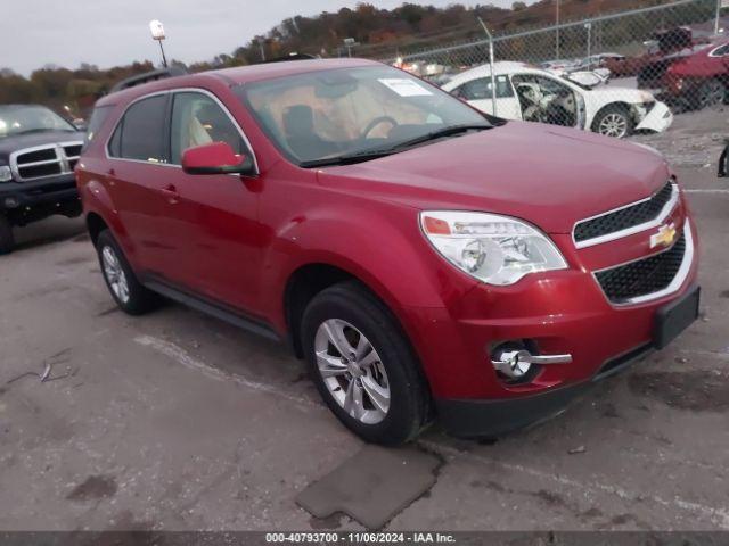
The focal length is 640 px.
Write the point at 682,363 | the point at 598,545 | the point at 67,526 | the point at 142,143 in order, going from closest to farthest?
the point at 598,545 → the point at 67,526 → the point at 682,363 → the point at 142,143

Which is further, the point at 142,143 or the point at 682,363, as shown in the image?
the point at 142,143

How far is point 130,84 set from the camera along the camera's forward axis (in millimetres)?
7703

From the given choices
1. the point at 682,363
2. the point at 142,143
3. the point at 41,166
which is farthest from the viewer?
the point at 41,166

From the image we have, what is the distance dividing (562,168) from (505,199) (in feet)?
1.47

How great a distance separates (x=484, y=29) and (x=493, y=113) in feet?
4.41

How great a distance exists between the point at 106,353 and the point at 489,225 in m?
3.27

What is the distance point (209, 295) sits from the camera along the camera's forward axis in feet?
12.8

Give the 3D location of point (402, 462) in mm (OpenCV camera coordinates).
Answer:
(173, 858, 2887)

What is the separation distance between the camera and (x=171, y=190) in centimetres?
391

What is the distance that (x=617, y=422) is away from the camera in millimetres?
2949

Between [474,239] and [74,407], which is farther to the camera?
[74,407]

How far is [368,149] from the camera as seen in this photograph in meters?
3.28

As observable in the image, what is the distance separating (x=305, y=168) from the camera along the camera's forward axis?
3.07 m

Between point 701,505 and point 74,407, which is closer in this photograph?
point 701,505

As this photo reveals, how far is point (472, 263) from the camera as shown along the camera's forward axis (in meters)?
2.42

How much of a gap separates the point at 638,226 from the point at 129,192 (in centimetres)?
334

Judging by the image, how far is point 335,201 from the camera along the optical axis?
2826 mm

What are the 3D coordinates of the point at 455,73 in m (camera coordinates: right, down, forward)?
(1.77, -3.90, 12.45)

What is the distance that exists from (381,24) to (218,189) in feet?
125

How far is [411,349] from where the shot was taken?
2.63 meters

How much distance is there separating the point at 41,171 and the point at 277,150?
6.43m

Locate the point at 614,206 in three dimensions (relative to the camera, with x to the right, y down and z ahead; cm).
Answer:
(101, -27, 257)
